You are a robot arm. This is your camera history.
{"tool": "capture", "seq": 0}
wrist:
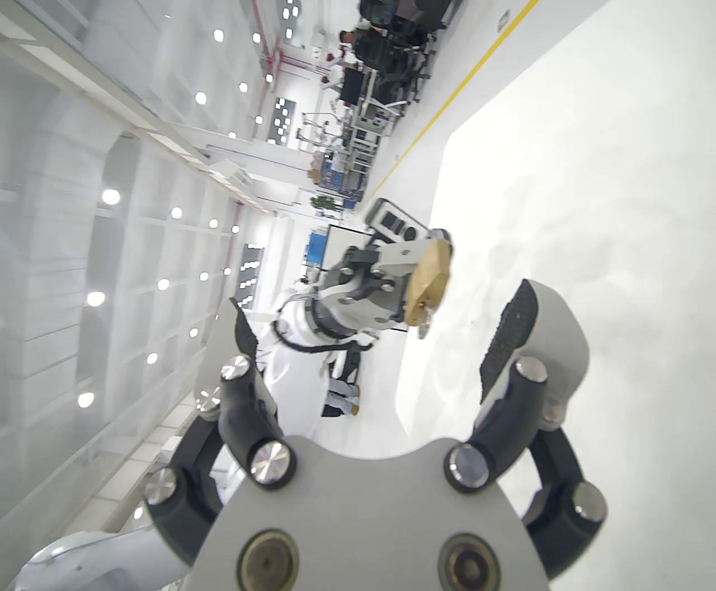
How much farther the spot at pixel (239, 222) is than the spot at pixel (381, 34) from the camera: 2.51 metres.
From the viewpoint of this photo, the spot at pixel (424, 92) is 3.63 metres away.
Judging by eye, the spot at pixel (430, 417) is 0.43 metres from the camera.
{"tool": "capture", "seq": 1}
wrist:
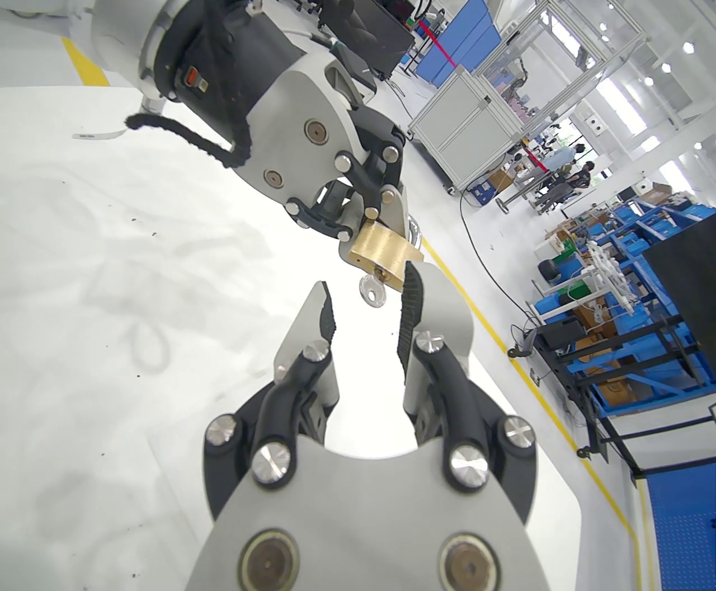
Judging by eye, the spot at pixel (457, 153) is 2.88 metres from the camera.
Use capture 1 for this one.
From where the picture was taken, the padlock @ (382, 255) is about 0.16 metres away.
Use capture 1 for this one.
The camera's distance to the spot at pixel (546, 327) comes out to 2.08 metres.
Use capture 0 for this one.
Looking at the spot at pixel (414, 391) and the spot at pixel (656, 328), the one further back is the spot at pixel (414, 391).
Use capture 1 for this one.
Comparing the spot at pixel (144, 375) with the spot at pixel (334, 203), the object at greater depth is the spot at pixel (144, 375).
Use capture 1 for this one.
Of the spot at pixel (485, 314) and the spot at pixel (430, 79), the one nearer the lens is the spot at pixel (485, 314).
